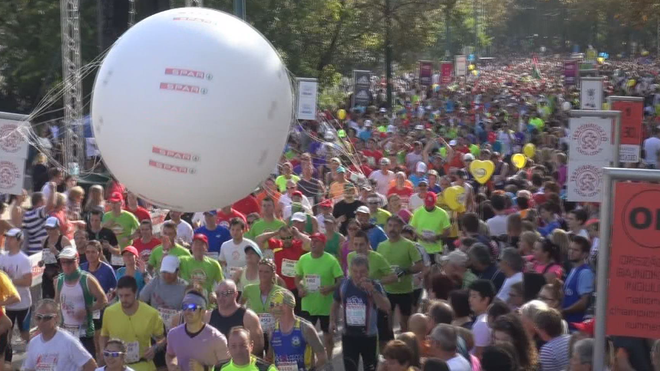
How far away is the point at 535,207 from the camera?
40.3 feet

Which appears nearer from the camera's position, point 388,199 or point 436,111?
point 388,199

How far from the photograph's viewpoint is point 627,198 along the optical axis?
5333 mm

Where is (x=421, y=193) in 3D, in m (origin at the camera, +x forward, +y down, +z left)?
(13.14, 0.10, -1.16)

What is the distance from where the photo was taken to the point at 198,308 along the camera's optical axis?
7475 mm

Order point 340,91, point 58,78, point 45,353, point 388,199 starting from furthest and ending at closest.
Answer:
1. point 340,91
2. point 58,78
3. point 388,199
4. point 45,353

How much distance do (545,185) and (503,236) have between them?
1.83 m

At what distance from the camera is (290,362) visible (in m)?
7.59

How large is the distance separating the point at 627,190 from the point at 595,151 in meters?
5.23

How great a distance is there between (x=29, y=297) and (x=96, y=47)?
16.3 m

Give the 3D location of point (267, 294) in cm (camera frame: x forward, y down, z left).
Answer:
(866, 91, 52)

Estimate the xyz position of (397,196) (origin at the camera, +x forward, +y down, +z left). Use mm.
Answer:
(12661, 131, -817)

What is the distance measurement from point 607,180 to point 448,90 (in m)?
41.7

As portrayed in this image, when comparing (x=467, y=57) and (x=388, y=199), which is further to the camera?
(x=467, y=57)

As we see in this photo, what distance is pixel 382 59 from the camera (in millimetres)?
36479

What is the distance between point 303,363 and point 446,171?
33.9ft

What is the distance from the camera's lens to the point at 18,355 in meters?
10.7

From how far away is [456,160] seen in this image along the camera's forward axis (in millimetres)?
17684

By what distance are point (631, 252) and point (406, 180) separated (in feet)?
30.6

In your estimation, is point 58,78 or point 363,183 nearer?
point 363,183

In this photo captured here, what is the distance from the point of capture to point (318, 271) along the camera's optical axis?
958 cm

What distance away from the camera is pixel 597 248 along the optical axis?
938cm

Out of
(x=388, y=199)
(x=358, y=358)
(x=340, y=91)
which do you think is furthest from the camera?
(x=340, y=91)
